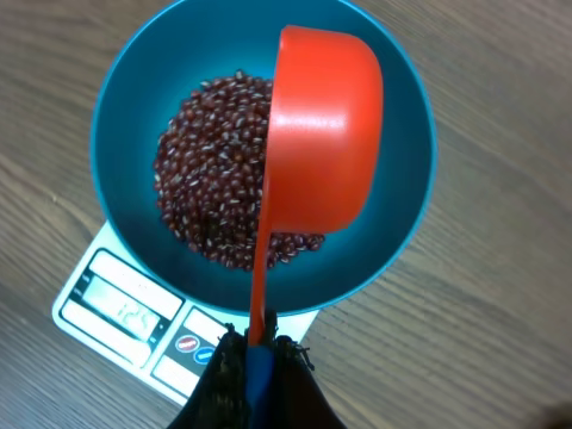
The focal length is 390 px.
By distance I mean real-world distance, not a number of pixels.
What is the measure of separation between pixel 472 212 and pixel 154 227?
23.6 cm

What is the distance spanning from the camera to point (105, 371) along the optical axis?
263 millimetres

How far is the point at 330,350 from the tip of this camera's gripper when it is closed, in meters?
0.20

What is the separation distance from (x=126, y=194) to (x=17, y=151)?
13.9 cm

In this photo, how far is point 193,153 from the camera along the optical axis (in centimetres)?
23.1

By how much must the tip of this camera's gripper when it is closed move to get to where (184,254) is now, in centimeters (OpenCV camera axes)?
(-5.2, -1.2, 11.7)

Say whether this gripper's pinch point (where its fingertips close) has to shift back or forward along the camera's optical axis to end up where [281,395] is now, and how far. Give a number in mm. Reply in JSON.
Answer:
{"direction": "back", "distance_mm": 30}

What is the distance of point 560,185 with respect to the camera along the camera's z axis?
1.029 ft

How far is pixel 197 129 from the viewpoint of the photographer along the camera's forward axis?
0.23 m

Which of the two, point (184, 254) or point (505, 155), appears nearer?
point (184, 254)

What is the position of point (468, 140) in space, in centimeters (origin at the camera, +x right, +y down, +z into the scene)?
(14.3, -5.9, 30.9)

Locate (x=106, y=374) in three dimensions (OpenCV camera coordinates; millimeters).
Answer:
(-125, 112, 263)

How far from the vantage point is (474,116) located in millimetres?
311

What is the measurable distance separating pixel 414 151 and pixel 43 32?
0.28 metres

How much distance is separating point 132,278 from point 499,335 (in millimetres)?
270

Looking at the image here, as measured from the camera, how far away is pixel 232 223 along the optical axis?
229mm

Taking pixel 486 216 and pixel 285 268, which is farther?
pixel 486 216

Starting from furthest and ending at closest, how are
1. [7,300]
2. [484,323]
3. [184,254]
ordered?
[484,323] > [7,300] > [184,254]

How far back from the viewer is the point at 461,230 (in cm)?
30.1

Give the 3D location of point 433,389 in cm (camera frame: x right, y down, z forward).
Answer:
(10.7, 12.8, 28.7)

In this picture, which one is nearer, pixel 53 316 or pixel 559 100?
pixel 53 316

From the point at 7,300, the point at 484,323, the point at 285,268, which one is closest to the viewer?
the point at 285,268

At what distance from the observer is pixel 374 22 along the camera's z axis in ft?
0.63

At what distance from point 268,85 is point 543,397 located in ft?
0.99

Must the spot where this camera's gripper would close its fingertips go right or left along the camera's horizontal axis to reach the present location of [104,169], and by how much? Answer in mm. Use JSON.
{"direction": "left", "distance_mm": 83}

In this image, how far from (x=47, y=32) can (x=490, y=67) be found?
1.142 feet

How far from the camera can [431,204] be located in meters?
0.30
